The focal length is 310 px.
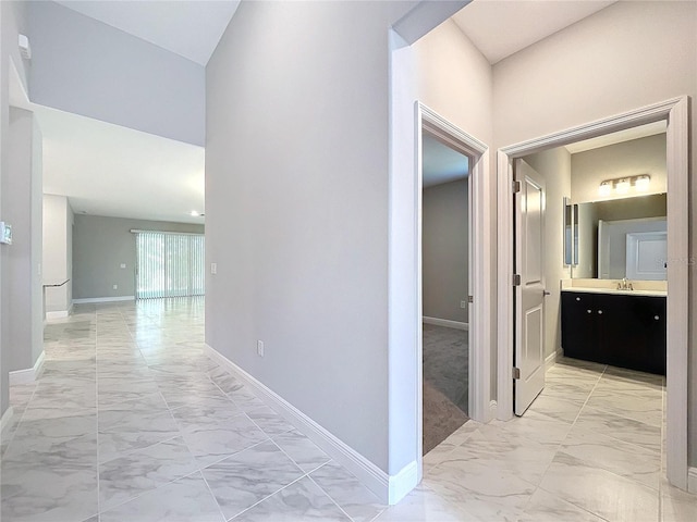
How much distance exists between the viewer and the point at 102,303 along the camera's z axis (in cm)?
820

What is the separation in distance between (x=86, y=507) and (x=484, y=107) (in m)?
3.24

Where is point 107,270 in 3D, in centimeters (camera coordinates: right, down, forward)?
(-692, 27, 876)

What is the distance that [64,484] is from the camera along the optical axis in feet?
4.91

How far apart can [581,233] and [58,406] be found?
18.1ft

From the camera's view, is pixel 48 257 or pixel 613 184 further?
pixel 48 257

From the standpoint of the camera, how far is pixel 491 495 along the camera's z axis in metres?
1.47

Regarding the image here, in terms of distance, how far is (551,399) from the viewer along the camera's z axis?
2594 mm

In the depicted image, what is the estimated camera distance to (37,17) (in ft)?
9.14

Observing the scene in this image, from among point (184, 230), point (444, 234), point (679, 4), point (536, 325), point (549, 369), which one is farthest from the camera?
point (184, 230)

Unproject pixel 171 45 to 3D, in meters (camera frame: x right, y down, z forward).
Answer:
(-1.95, -2.38, 3.36)

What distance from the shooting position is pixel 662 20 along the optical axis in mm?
1656

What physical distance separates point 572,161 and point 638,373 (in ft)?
8.52

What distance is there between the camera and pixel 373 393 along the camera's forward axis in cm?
149

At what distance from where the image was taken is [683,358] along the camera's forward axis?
1.52 meters

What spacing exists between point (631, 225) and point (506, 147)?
100 inches

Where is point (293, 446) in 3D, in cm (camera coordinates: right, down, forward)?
(-33, 112, 184)

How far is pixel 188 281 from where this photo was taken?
1010cm

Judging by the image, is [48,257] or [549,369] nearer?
[549,369]

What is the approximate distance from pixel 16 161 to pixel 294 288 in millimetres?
2910

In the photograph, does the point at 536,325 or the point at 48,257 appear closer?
the point at 536,325

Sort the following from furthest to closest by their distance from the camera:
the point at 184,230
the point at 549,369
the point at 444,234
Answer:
the point at 184,230 → the point at 444,234 → the point at 549,369

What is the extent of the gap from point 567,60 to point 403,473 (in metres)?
2.70
